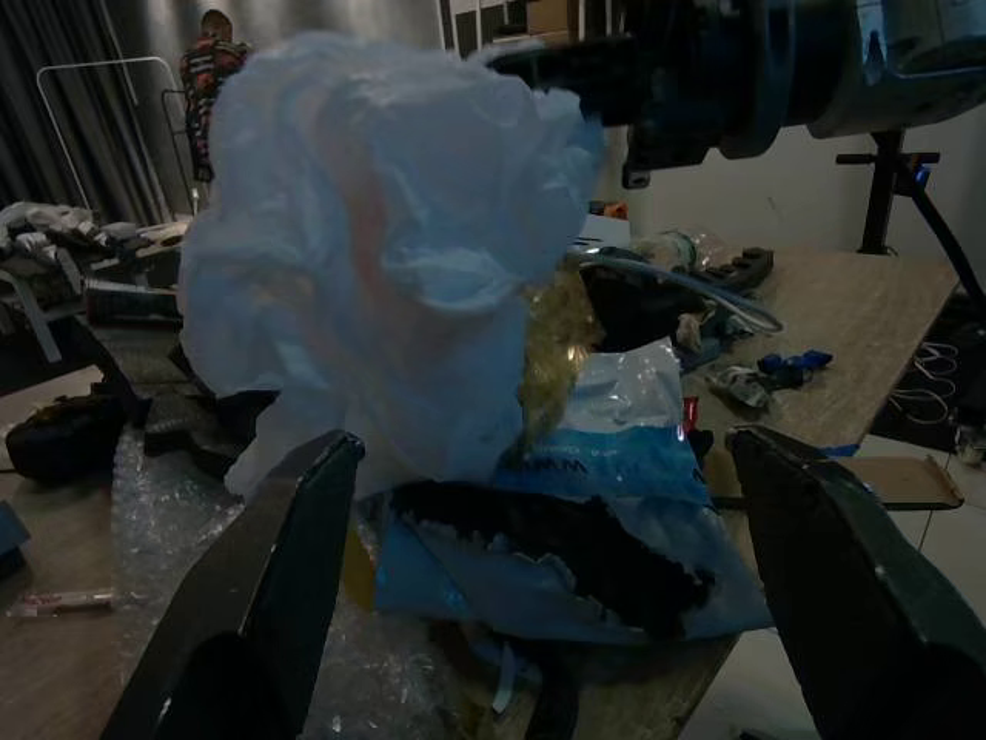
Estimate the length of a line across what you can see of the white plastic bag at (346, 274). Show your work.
Real size ≈ 12.2 cm
Endpoints: (187, 237), (525, 316)
Apparent size = √((525 - 187)² + (316 - 237)²) = 347 px
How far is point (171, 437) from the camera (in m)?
0.331
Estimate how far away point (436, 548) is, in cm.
26.2
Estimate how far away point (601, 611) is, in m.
0.258
